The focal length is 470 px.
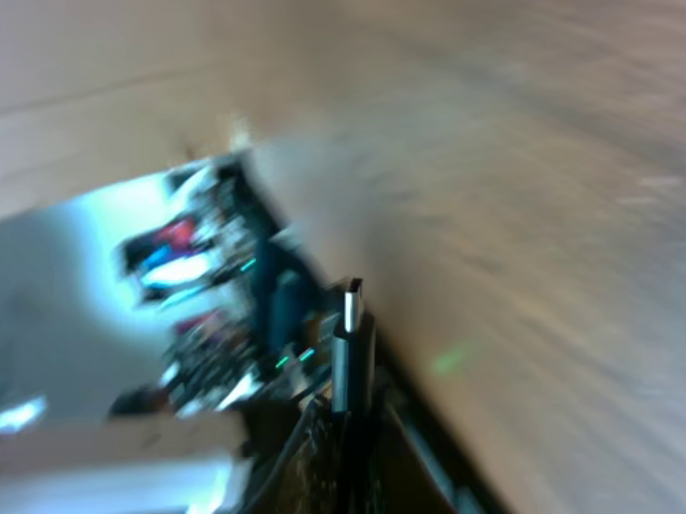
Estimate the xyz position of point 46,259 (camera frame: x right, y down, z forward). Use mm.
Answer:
(-1963, 14, 3145)

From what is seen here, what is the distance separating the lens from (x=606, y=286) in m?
0.156

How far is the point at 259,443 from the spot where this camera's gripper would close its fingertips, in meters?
0.295

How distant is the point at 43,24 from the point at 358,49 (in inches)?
28.20

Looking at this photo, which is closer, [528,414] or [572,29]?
[572,29]

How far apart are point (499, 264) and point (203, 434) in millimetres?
263

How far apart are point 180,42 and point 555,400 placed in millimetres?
853

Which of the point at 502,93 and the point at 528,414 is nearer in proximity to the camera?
the point at 502,93

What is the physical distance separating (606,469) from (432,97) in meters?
0.179

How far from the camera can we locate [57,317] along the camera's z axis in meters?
3.315

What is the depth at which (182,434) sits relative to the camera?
1.146 ft

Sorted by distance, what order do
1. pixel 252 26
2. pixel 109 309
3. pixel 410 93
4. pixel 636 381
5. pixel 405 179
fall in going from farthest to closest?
pixel 109 309 → pixel 252 26 → pixel 405 179 → pixel 410 93 → pixel 636 381

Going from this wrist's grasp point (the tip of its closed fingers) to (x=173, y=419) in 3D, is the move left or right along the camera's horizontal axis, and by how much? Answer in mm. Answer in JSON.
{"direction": "left", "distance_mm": 132}

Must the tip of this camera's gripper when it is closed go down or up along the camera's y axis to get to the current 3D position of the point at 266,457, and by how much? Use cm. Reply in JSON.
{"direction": "down", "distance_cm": 11.8}

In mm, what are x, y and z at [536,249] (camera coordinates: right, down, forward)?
(78, -3, 183)

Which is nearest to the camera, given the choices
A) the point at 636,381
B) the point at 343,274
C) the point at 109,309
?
the point at 636,381

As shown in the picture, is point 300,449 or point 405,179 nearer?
point 300,449

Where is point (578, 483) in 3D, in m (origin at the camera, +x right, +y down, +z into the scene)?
(0.112, 0.108, 0.215)

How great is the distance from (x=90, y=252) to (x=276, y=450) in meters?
3.326

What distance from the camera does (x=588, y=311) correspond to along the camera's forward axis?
0.168 metres

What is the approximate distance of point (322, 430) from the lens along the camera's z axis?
75 mm

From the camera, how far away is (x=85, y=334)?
3.431 m

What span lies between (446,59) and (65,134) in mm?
844

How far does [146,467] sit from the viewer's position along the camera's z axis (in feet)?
1.071

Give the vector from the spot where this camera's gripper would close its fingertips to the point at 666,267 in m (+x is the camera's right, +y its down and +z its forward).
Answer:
(0.092, -0.031, 0.037)

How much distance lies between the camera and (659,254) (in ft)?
0.436

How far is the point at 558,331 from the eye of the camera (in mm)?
189
